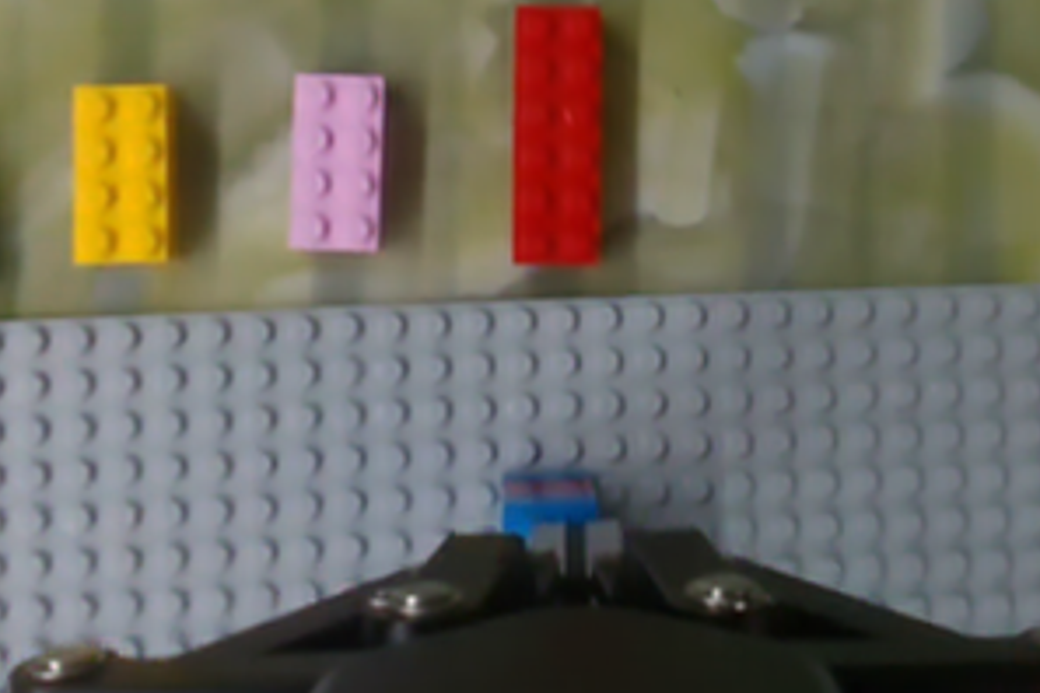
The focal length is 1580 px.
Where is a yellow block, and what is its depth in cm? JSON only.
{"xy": [124, 113], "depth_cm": 27.8}
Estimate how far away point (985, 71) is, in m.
0.301
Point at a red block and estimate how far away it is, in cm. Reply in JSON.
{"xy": [562, 29], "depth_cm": 28.4}
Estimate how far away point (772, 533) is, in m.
0.290
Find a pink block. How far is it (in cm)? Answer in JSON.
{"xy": [334, 99], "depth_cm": 28.1}
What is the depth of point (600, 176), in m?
0.291
